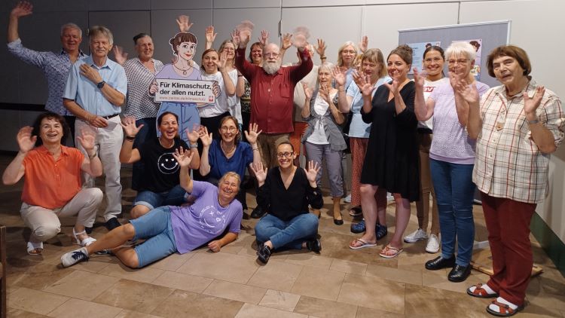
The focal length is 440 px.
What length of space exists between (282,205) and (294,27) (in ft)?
8.36

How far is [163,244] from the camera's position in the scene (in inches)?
122

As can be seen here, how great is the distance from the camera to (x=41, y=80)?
6504 mm

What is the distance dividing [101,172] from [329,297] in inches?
73.9

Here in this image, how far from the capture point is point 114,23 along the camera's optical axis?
5.95m

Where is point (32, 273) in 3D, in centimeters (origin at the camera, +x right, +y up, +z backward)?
(-164, -75, -288)

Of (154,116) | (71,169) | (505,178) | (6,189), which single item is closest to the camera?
(505,178)

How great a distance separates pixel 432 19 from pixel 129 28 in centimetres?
384

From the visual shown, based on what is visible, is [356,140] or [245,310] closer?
[245,310]

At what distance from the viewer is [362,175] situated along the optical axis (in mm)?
3260

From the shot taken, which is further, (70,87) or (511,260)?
(70,87)

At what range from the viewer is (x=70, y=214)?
329 centimetres

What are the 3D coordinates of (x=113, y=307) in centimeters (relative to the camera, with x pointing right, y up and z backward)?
(-95, -83, -247)

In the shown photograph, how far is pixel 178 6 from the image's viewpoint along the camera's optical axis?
5574 millimetres

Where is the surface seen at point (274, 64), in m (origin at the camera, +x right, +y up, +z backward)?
(-0.07, 0.85, -3.94)

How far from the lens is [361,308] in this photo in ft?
8.23

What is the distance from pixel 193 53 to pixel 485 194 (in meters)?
2.62

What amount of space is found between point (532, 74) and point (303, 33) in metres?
2.35

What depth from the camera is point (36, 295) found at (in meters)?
2.59

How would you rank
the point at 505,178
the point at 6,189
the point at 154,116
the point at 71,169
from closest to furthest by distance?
1. the point at 505,178
2. the point at 71,169
3. the point at 154,116
4. the point at 6,189

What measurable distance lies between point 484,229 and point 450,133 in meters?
1.66

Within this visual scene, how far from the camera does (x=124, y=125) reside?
3439mm
